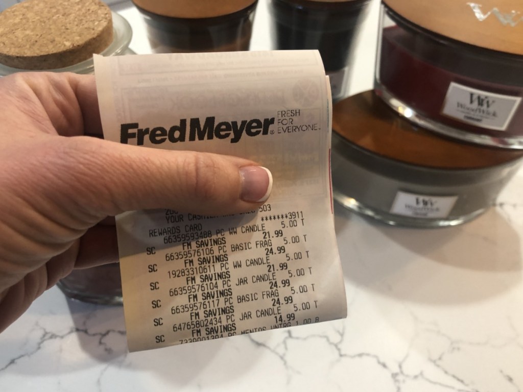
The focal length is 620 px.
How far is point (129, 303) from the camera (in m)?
0.234
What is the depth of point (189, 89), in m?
0.232
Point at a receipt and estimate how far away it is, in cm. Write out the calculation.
Position in the image: (233, 247)
Edges: (218, 52), (237, 333)
Size in pixels = sqrt((237 - 218)**2 + (333 - 52)**2) = 282 px
Physical size ~ 10.8 cm
Distance from the camera = focal length * physical size / size in pixels = 620 * 10.8 / 282 = 23.7 cm
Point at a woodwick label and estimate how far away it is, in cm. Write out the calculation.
Position in the image: (422, 205)
Edges: (392, 204), (453, 206)
Size in pixels = sqrt((453 - 392)**2 + (206 - 204)**2) = 61 px
Physical size ~ 3.4 cm
Distance from the camera = focal length * physical size / size in pixels = 620 * 3.4 / 61 = 34.6 cm
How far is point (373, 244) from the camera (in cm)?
36.0
